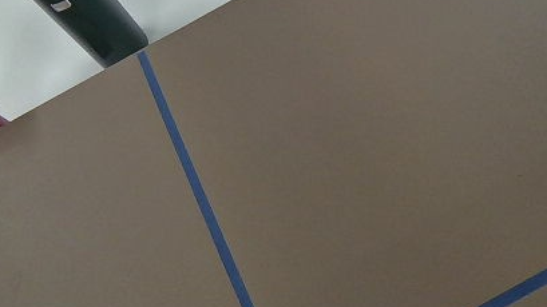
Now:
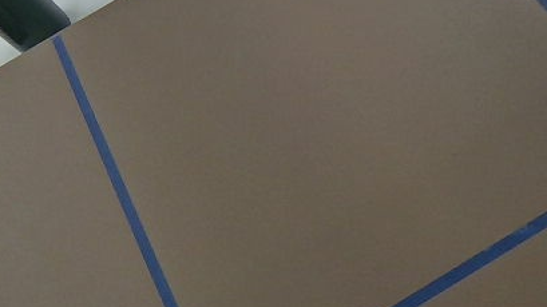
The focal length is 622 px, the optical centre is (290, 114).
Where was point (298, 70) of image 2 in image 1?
[369, 91]
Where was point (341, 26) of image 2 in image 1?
[411, 50]
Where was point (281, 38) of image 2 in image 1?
[353, 60]
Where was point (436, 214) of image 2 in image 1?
[502, 231]
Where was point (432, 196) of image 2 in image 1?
[498, 215]
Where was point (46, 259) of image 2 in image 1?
[130, 259]
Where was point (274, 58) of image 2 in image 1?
[346, 79]
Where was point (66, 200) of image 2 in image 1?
[149, 205]
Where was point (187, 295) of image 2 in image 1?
[263, 298]
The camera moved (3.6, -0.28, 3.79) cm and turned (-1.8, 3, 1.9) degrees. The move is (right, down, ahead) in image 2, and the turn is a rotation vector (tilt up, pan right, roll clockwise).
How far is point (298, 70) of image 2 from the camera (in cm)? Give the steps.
Same point in image 1: (369, 91)
Lens distortion: small
With the camera's turn undone = (369, 91) rotated by (1.8, -3, -1.9) degrees = (335, 70)
Parallax in x = 335 - 298 = 37 px
Pixels from centre = 335 - 290 = 45 px
Depth = (focal length * move right - pixels from centre * move ahead) / parallax = (622 * 3.6 - 45 * 3.79) / 37 = (2239.2 - 170.55) / 37 = 2068.65 / 37 = 55.9 cm
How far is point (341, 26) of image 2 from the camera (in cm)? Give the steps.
Same point in image 1: (411, 50)
Lens distortion: small
With the camera's turn undone = (411, 50) rotated by (1.8, -3, -1.9) degrees = (375, 27)
Parallax in x = 375 - 341 = 34 px
Pixels from centre = 375 - 290 = 85 px
Depth = (focal length * move right - pixels from centre * move ahead) / parallax = (622 * 3.6 - 85 * 3.79) / 34 = (2239.2 - 322.15) / 34 = 1917.05 / 34 = 56.4 cm
